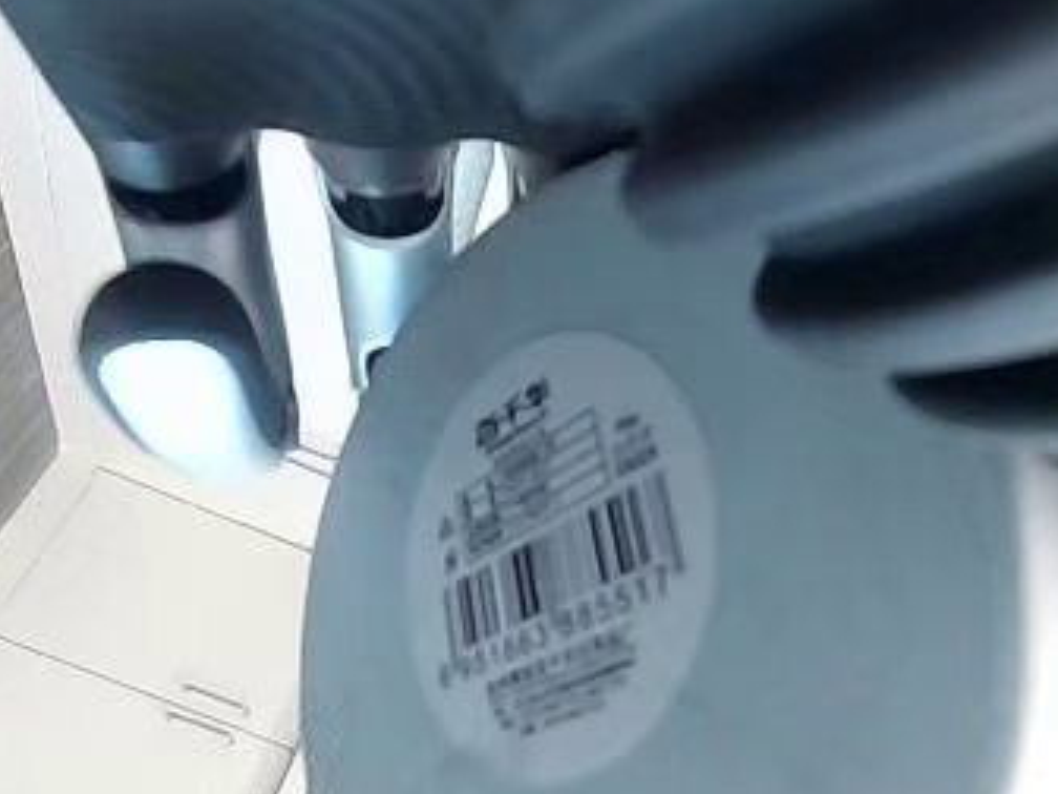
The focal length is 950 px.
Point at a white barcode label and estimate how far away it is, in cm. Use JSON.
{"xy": [562, 521], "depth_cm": 9.0}
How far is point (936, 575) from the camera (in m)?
0.066
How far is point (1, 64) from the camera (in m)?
1.314
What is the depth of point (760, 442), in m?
0.077
